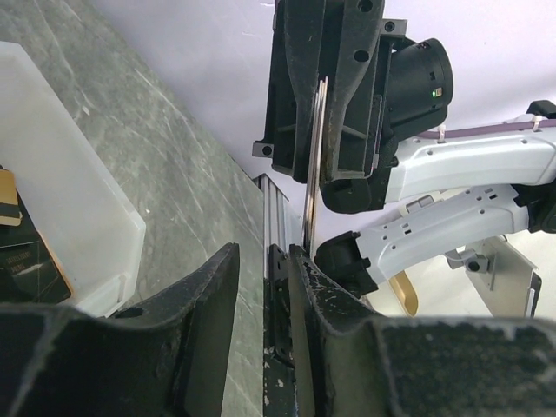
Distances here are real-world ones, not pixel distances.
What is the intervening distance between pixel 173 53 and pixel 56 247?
426mm

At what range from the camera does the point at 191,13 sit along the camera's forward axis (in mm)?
526

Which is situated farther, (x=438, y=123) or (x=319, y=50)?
(x=438, y=123)

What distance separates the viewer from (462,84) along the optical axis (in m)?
0.622

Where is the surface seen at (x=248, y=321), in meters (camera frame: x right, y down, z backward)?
(-0.036, 0.141, -0.431)

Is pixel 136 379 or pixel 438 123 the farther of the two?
pixel 438 123

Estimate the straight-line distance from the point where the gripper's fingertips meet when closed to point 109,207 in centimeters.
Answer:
14.0

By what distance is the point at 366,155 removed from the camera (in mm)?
201

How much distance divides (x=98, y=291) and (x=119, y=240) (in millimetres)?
36

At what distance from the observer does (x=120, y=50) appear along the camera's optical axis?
18.38 inches

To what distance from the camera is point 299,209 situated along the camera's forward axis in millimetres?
799

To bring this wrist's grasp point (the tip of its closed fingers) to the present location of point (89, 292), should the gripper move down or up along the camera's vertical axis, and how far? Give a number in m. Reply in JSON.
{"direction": "down", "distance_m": 0.037}

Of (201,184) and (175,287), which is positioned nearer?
(175,287)

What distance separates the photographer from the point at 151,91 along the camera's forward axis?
19.21 inches

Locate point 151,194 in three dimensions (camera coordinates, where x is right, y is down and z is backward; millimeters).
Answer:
(-142, -19, -384)

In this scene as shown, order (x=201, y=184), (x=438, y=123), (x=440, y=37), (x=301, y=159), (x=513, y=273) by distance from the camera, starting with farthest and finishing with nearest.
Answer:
(x=513, y=273), (x=440, y=37), (x=201, y=184), (x=438, y=123), (x=301, y=159)

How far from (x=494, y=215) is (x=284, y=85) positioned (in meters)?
0.322

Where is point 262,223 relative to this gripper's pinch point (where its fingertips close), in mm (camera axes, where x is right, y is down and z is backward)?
(-27, 4, -457)

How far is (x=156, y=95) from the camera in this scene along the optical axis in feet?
1.631

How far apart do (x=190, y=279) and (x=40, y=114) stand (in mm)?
189

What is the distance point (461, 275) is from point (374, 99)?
1.009m

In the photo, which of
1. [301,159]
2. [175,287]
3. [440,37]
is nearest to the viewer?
[175,287]

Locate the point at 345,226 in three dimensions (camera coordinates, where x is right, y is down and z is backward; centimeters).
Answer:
(16.8, 3.8, -84.0)

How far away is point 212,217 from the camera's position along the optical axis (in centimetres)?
47.3

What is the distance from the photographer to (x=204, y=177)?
50.5cm

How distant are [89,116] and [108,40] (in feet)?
0.543

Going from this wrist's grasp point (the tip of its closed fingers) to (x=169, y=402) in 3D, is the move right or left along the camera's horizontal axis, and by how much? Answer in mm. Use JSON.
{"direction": "left", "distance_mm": 26}
